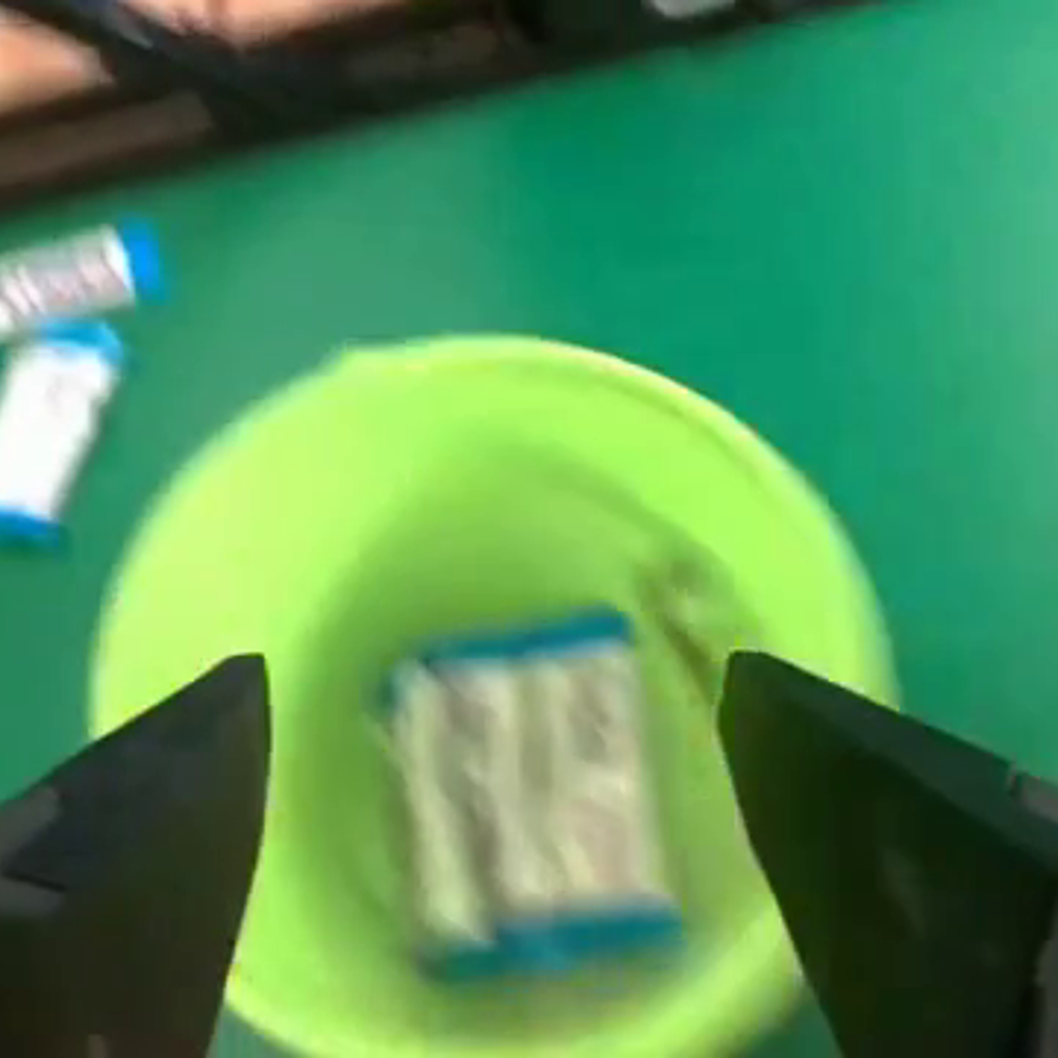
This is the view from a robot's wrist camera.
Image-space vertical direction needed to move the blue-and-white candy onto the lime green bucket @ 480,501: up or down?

Up.

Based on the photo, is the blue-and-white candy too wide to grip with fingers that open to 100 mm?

No.

